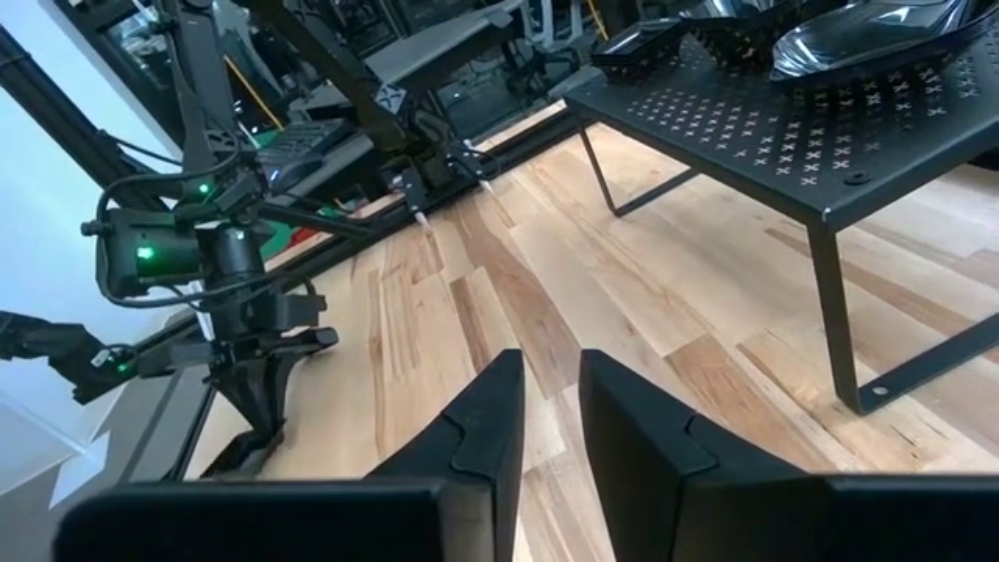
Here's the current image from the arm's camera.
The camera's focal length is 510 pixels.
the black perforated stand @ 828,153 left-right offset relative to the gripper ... Right by 0.135 m.
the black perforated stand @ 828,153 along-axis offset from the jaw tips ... 0.140 m.
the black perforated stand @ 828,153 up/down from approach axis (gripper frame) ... Up by 0.030 m.
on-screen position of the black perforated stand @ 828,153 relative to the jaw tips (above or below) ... Above.
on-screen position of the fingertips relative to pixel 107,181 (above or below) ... Below.
